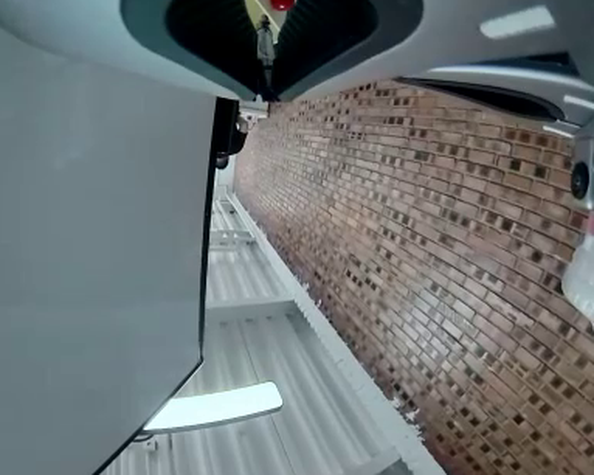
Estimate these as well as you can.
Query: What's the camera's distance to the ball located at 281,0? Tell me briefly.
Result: Depth: 8.1 in.
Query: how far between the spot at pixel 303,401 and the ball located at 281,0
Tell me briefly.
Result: The distance is about 87.3 in.
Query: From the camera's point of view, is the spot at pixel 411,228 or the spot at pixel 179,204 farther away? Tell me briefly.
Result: The spot at pixel 411,228 is the farther one.
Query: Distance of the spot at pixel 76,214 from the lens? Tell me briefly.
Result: Looks like 6.9 in.
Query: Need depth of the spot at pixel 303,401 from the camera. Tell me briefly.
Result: 68.0 in or so.
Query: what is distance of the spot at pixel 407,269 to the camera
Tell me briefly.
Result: It's 51.8 in away.
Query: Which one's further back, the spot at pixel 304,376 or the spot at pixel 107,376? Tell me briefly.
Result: The spot at pixel 304,376 is the more distant one.
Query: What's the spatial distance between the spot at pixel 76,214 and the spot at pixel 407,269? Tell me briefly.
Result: Best guess: 56.7 in.
